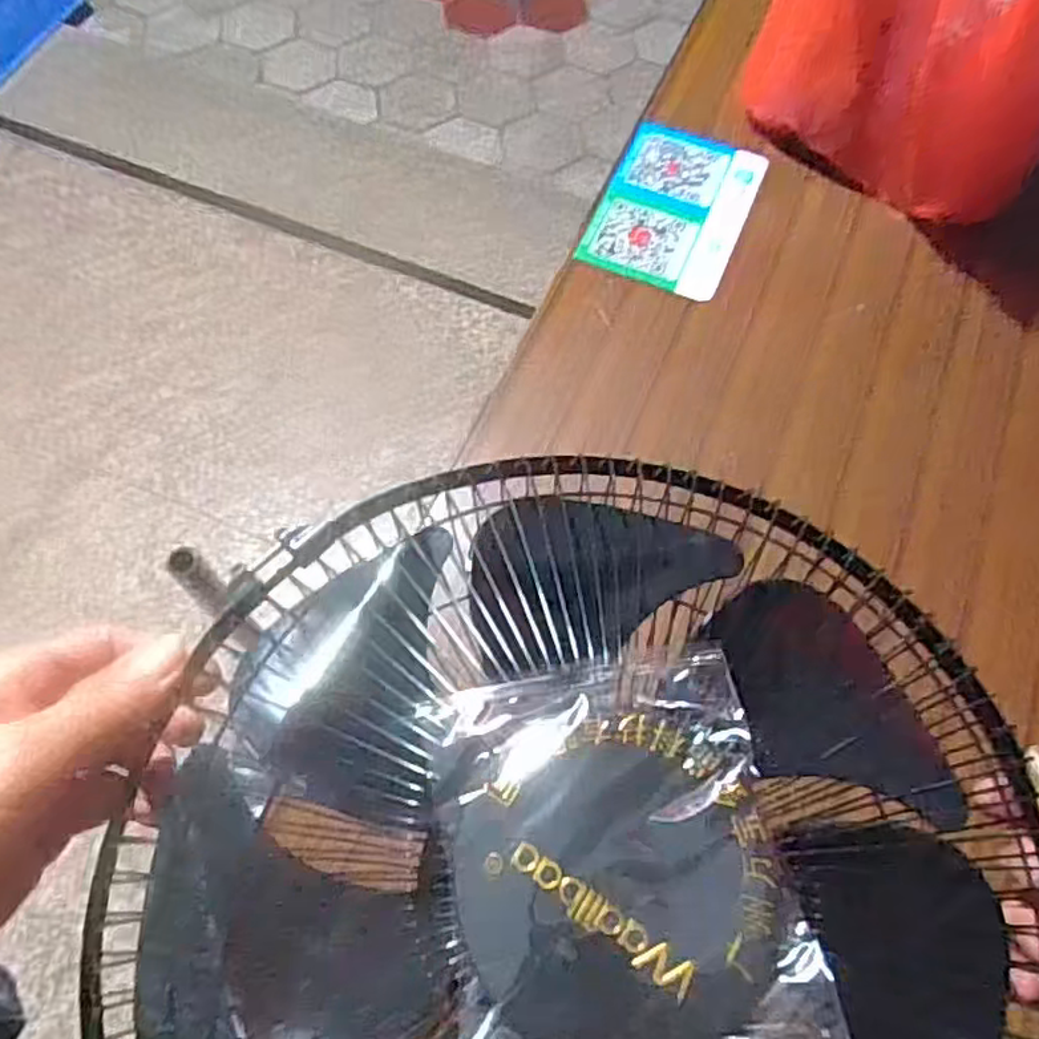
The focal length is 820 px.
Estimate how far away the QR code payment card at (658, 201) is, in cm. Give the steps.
Edges: (700, 135), (640, 282)
True size ≈ 13.5 cm
Size in the image = √((700 − 640)² + (282 − 135)²) = 159 px
Distance from the camera = focal length × true size ÷ size in the image = 820 × 13.5 ÷ 159 = 69.6 cm
